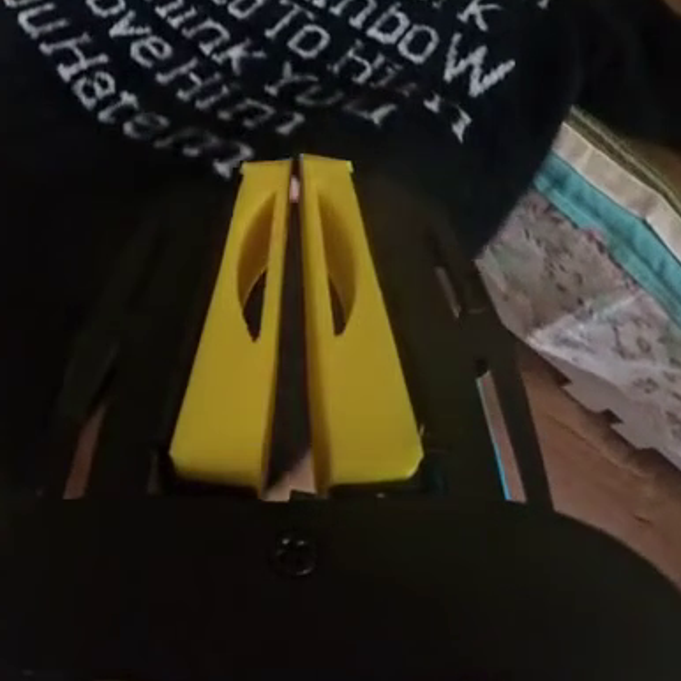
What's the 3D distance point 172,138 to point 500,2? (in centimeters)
37.5 cm or so.
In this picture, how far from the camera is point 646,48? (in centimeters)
Looks like 39.3 cm.
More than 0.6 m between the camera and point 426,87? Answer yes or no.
no
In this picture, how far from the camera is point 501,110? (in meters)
The camera is 0.412 m from point 501,110.
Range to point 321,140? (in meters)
Approximately 0.359 m.
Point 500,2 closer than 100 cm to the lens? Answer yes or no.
yes
